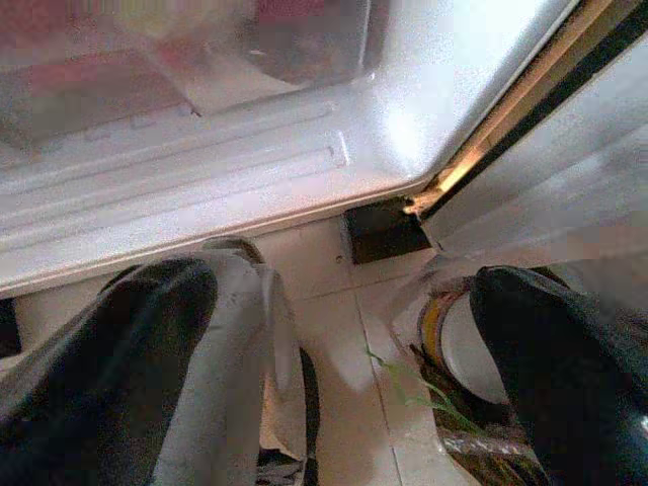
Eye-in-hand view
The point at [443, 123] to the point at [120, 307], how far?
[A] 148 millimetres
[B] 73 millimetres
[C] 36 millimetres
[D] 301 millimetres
D
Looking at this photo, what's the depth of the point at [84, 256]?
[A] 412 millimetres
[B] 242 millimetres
A
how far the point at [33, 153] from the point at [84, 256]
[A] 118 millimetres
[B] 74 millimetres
A
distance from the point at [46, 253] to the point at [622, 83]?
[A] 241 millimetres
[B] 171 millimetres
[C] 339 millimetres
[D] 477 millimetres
D
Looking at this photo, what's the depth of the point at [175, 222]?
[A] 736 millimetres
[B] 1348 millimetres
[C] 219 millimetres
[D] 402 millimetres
D
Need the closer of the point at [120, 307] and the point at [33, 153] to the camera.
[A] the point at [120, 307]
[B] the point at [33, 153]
A
